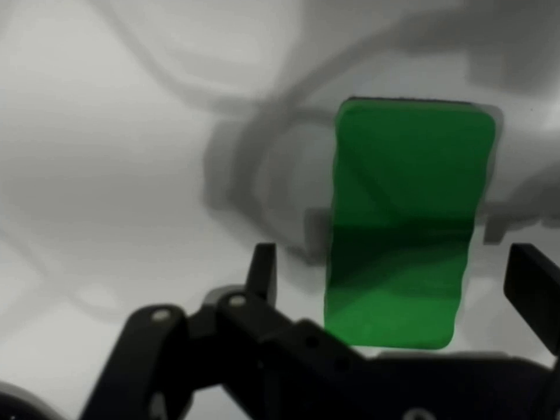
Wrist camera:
Give the depth of pixel (107, 242) relative to the camera.
=> ~19.6 centimeters
Give the depth of the green whiteboard duster at (411, 170) relative to the camera.
=> ~15.0 centimeters
Give the depth of pixel (364, 44) relative to the camera.
=> ~15.4 centimeters
